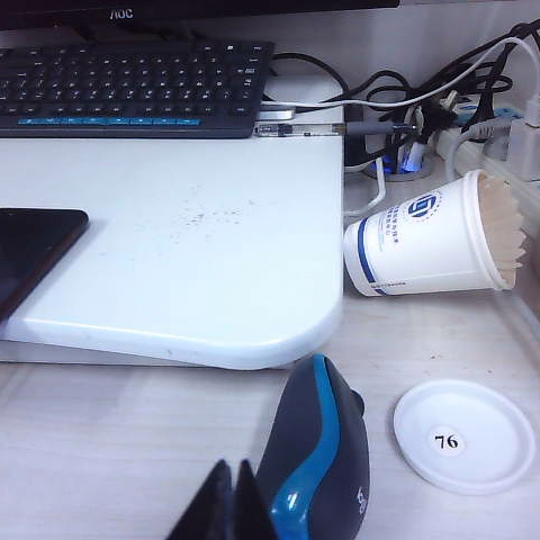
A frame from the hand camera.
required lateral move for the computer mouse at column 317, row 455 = Right
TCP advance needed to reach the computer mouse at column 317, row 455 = 7 cm
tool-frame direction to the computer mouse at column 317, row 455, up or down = Down
